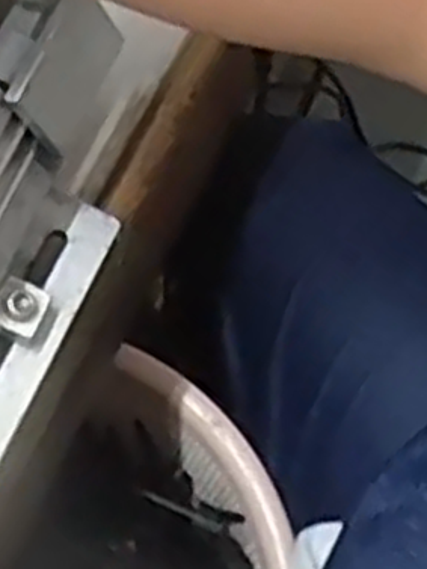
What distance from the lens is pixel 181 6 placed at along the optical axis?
348 mm

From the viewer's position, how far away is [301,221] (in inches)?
25.48

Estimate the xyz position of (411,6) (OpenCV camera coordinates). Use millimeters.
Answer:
(60, -84, 326)

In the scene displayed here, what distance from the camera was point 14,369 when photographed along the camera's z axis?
41.5 centimetres

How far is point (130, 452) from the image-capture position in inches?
26.09

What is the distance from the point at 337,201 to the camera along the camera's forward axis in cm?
66.0

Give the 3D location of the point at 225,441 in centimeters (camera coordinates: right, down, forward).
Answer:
(0.6, 8.9, 62.3)

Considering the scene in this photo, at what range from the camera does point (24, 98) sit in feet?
1.255

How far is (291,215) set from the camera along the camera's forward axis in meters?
0.651

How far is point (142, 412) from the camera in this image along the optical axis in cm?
65.5

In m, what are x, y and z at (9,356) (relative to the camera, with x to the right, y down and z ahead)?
(-0.080, 0.028, 0.416)

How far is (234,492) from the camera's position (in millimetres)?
627
